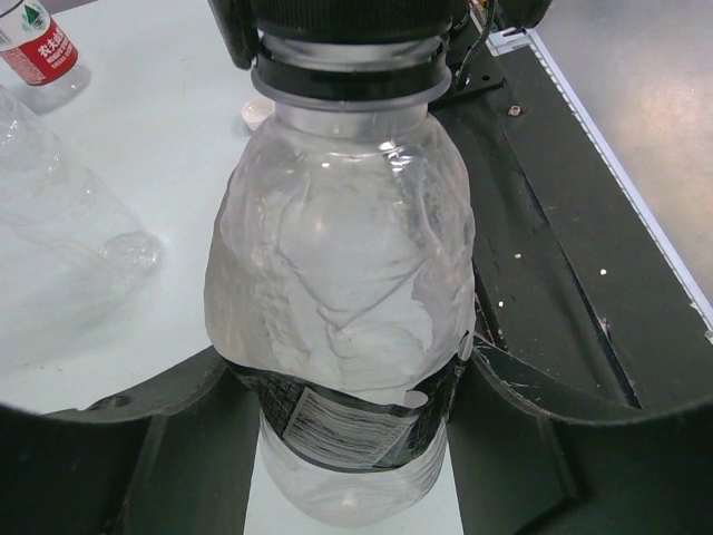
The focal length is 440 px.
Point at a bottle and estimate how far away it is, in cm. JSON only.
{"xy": [56, 203], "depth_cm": 25.7}
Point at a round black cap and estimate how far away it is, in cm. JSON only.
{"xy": [315, 21], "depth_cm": 6.2}
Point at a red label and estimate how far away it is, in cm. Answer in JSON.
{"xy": [40, 60], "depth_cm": 42.6}
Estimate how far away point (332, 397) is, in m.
0.088
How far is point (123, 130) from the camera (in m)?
0.428
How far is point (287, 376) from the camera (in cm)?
8.7
